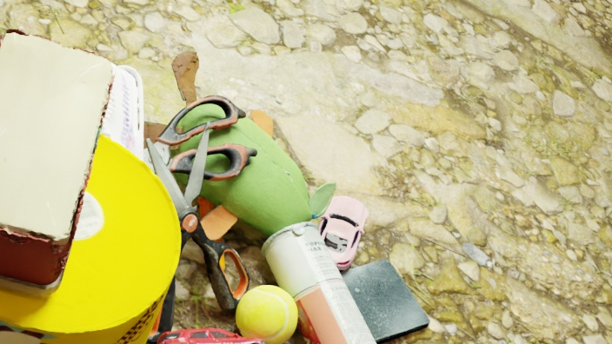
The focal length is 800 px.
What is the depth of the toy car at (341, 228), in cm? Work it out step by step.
Edge pixels: (359, 201), (337, 267)
True size: about 8.4 cm
Apparent size = sqrt((359 - 337)^2 + (267 - 201)^2) = 70 px
Distance = focal length * true size / apparent size = 800 * 8.4 / 70 = 96.0 cm
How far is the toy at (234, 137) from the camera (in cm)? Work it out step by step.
Edge pixels: (174, 58), (323, 214)
True size: about 24.2 cm
Apparent size = sqrt((323 - 174)^2 + (214 - 58)^2) = 216 px
Distance = focal length * true size / apparent size = 800 * 24.2 / 216 = 89.6 cm
